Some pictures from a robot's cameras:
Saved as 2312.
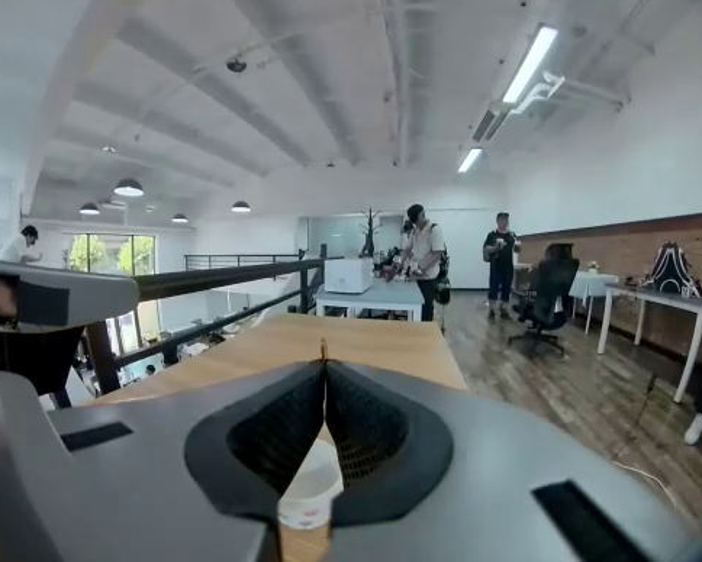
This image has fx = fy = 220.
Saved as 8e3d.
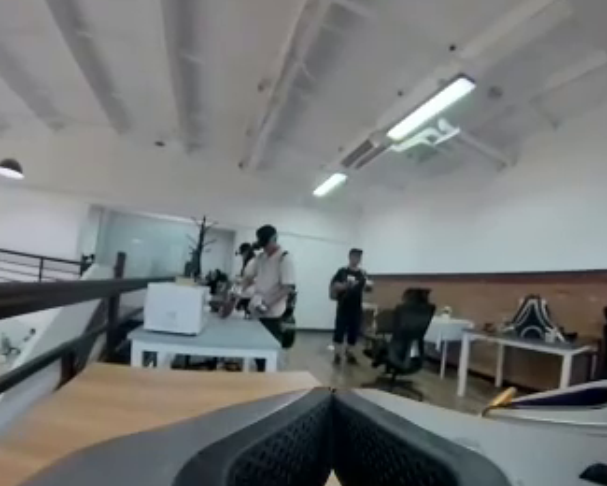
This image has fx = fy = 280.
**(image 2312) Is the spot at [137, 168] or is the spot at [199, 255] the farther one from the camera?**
The spot at [199, 255] is further away.

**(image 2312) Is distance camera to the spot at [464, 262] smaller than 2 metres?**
Nope.

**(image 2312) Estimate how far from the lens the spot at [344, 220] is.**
Somewhere near 5.99 metres.

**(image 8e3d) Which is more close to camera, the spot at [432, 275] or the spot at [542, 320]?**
That's the spot at [542, 320].

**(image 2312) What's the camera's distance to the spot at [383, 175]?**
Estimated at 5.27 metres.

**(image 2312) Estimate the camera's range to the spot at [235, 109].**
Close to 2.64 metres.

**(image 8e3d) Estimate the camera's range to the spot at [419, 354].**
Depth: 2.42 metres.

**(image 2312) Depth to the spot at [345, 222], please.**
5.99 metres or so.

